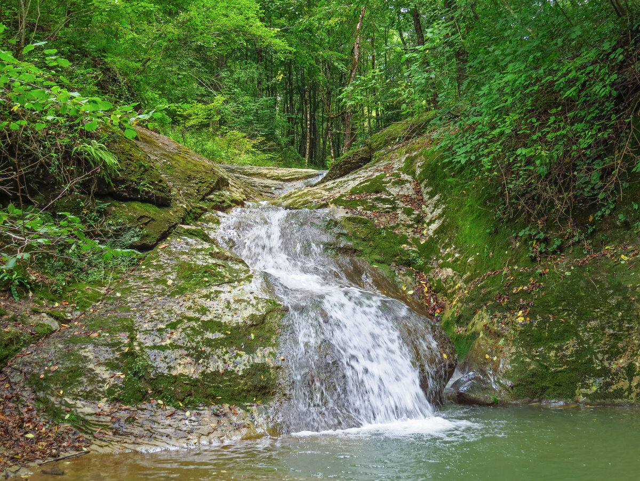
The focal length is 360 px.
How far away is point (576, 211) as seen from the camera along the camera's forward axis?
18.2 feet

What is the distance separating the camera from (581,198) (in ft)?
18.0

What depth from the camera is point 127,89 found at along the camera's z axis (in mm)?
8484

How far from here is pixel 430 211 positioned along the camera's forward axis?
815cm

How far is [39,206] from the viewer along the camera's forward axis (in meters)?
5.36

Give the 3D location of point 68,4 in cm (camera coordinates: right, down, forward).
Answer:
(-451, -422, 654)

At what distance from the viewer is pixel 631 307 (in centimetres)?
470

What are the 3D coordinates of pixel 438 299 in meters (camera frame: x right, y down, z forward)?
(2.20, 1.09, 6.78)

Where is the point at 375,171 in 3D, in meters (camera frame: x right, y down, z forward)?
(1.49, -1.86, 9.88)

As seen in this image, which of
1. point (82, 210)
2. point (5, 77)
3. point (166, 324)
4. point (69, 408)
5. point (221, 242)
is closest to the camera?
point (5, 77)

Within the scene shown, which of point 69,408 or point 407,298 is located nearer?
point 69,408

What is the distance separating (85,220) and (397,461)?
18.4 feet

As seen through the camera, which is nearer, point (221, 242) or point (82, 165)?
point (82, 165)

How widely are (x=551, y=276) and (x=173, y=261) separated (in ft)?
19.0

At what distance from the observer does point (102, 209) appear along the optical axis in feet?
19.8

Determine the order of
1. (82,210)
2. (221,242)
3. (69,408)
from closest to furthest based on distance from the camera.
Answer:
(69,408)
(82,210)
(221,242)

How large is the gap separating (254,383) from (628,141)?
5.76 meters

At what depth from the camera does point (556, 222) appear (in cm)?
566

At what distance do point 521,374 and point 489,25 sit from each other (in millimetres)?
5366

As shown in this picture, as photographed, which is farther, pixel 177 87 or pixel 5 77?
pixel 177 87

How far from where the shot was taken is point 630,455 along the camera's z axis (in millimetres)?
3062

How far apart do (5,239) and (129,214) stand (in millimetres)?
1799

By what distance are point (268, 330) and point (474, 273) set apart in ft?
12.5
